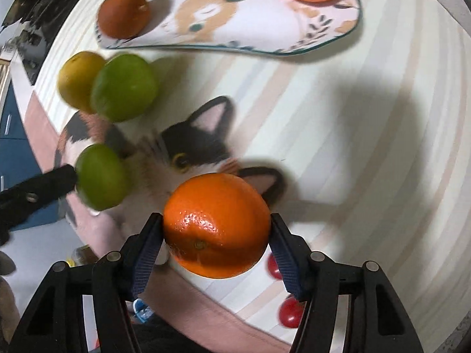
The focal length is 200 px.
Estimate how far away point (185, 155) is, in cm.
15.9
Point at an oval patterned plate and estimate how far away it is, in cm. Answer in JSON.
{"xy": [256, 17], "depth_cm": 12.9}
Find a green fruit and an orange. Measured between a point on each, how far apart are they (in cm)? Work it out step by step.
Green fruit: pixel (125, 88), depth ~ 12.9 cm
Orange: pixel (216, 219), depth ~ 8.7 cm
Offset in the image plane ~ 10.4 cm
Depth offset = 12.9 - 8.7 = 4.2 cm
Straight-line distance = sqrt(offset in the image plane**2 + depth offset**2) = sqrt(10.4**2 + 4.2**2) = 11.2 cm
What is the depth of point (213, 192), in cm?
9.4
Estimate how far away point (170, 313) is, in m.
0.17
